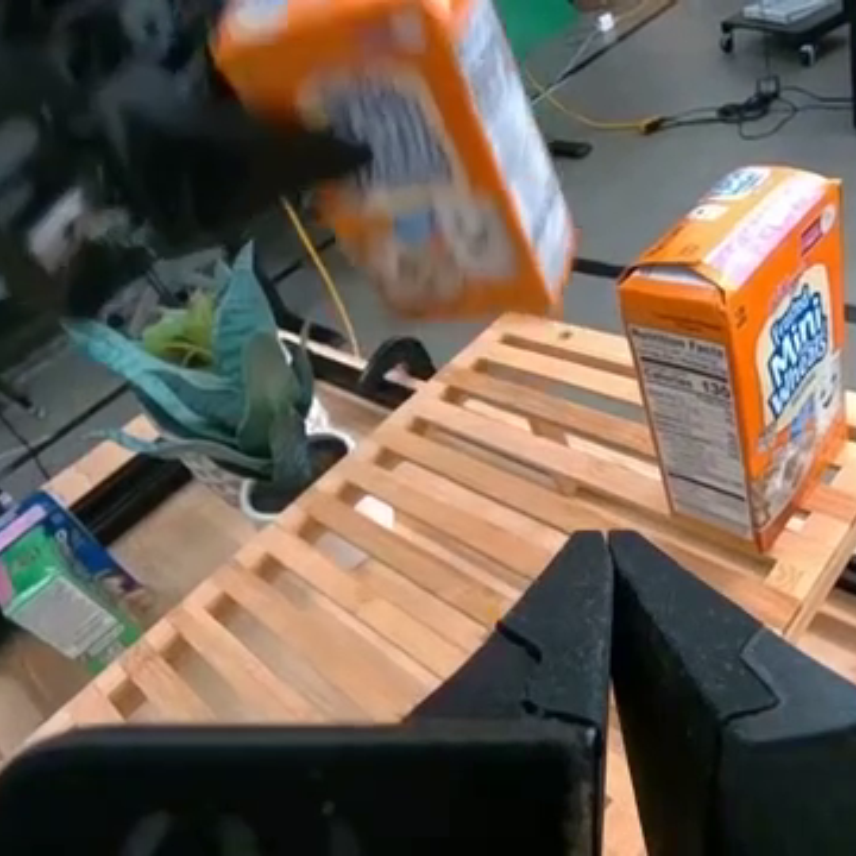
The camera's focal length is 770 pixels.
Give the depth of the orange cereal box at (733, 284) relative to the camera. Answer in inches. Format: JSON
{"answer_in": 8.9}
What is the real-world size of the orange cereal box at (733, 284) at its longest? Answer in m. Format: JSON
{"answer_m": 0.131}
